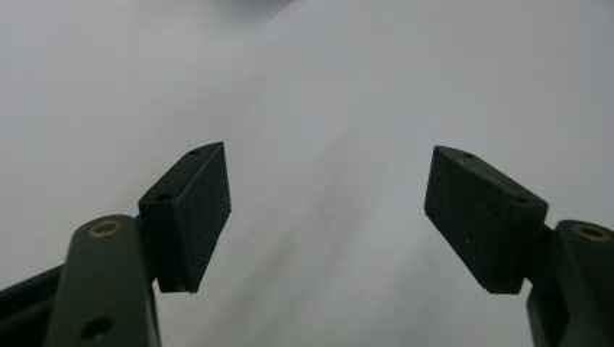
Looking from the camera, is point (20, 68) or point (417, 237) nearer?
point (417, 237)

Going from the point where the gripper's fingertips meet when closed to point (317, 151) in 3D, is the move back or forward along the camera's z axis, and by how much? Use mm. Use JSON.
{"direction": "forward", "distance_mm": 75}

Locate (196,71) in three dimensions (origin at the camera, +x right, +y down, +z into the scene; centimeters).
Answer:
(-7.3, -6.7, 20.5)

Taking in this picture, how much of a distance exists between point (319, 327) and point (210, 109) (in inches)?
5.43

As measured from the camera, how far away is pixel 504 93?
197 mm

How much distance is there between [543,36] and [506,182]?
19.9 centimetres

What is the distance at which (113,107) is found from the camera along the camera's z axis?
194mm

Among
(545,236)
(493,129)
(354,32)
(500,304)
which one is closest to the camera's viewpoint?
(545,236)

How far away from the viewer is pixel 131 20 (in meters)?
0.22

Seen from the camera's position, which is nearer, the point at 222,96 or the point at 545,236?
the point at 545,236

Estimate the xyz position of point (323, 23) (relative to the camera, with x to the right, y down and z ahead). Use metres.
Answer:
(0.011, -0.105, 0.218)

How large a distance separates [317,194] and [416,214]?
0.177 feet

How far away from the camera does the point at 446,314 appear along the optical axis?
0.15m

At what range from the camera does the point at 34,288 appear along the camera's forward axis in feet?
0.21

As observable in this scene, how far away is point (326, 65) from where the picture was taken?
0.673 feet

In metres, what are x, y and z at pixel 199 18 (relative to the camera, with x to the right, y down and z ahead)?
(-0.077, -0.111, 0.222)

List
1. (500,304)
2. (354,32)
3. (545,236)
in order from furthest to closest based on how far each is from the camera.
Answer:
(354,32)
(500,304)
(545,236)

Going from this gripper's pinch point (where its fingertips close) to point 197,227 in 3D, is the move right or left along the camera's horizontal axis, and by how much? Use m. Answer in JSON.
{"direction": "left", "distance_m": 0.034}

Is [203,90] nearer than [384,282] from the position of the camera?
No

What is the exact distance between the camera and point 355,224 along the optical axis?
16.6 cm

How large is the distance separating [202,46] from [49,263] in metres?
0.15

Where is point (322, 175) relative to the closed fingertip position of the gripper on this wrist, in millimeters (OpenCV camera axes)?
(4, 6, 69)

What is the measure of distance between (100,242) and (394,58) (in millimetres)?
195

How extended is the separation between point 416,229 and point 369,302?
0.04 m

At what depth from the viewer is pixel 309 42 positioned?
0.21m

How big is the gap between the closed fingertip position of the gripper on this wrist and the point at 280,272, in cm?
7.5

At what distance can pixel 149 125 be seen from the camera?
7.46 inches
